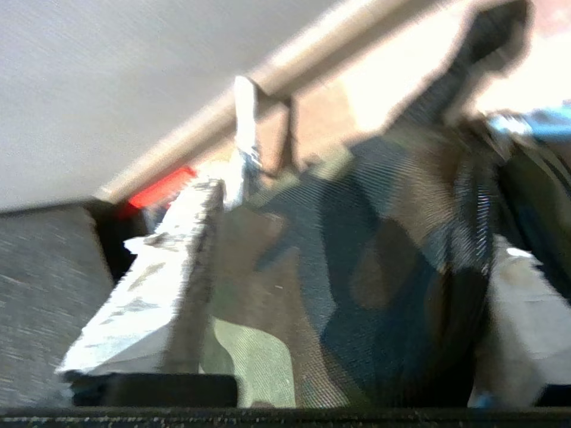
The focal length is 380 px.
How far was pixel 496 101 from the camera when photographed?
0.338m

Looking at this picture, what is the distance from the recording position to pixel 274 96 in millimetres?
448

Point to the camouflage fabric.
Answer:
(325, 285)

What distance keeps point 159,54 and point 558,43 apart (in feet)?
1.108

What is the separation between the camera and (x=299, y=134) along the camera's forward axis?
0.472 m

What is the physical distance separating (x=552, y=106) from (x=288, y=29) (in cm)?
24.1

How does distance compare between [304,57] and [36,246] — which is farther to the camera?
[36,246]

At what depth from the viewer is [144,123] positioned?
0.439 m

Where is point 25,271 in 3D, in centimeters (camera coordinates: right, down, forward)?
(-34.7, 7.7, 51.0)

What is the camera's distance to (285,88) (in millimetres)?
437

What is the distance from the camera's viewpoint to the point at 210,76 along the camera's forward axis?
0.383 metres

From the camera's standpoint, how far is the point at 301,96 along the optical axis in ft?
1.522

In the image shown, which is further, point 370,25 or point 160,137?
point 160,137

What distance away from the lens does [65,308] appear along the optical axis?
532 mm

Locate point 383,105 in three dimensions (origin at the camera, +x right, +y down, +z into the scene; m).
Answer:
(0.106, -0.117, 0.412)

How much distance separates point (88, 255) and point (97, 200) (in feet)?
0.318

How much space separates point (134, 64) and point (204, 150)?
0.248 meters

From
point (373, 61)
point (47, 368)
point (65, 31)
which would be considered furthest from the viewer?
point (47, 368)
